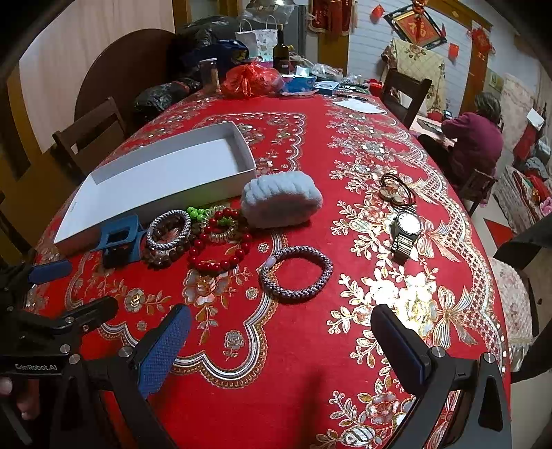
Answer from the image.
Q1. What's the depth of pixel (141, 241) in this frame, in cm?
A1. 22.1 cm

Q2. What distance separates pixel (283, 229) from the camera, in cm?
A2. 22.7 cm

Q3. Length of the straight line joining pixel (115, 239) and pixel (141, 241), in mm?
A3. 40 mm

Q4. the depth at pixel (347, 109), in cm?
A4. 52.1 cm

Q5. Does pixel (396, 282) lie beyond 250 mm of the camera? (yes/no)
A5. no

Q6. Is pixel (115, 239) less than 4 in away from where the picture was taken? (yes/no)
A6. no

